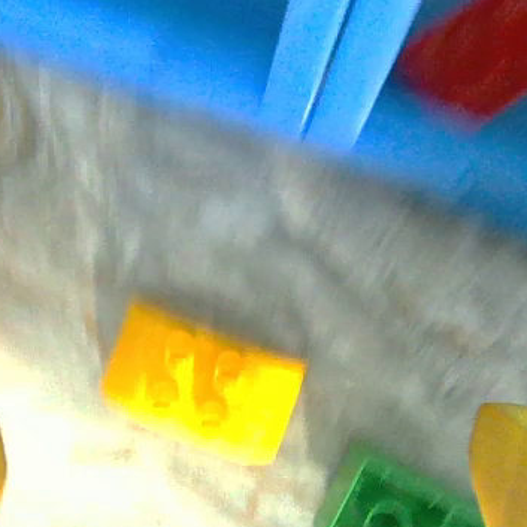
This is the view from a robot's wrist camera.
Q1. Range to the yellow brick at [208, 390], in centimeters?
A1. 18.1 centimeters, roughly.

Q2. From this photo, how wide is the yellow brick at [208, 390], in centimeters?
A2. Around 3.4 centimeters across.

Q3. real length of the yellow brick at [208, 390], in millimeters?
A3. That's around 60 millimeters.

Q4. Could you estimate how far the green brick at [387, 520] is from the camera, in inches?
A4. Around 7.0 inches.

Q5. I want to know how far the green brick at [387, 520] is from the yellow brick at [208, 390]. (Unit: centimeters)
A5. Straight line: 6.8 centimeters.

